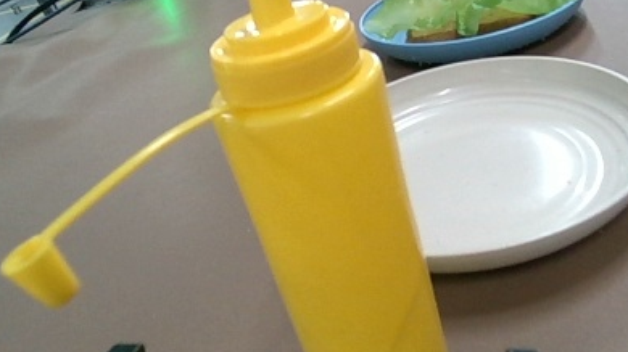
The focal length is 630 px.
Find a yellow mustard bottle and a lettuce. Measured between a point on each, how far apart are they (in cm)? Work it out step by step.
Yellow mustard bottle: at (301, 121), depth ≈ 14.7 cm
Lettuce: at (456, 0), depth ≈ 51.0 cm
Offset in the image plane ≈ 13.7 cm
Depth offset = 51.0 - 14.7 = 36.3 cm
Total distance = √(offset in the image plane² + depth offset²) = √(13.7² + 36.3²) = 38.8 cm
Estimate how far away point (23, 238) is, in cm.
41.1
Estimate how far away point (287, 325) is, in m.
0.281
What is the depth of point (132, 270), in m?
0.348
